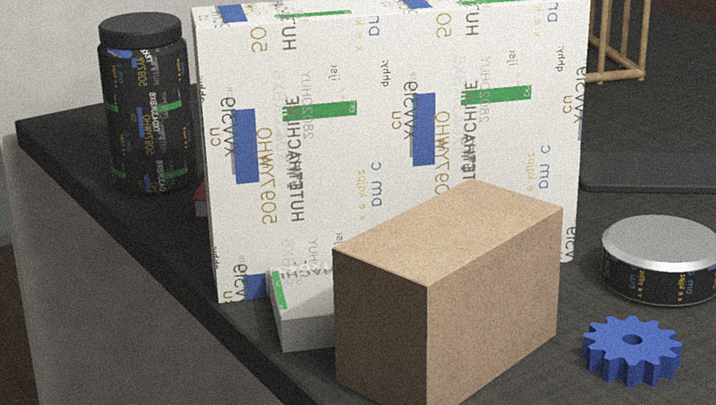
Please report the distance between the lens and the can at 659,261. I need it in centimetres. 76 cm
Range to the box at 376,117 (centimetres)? 75 cm
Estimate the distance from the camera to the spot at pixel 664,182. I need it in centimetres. 94 cm
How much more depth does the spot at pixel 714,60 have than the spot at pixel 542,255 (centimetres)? 58 cm
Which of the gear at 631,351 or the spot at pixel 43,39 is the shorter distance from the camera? The gear at 631,351
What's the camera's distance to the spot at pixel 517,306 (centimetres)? 69 cm
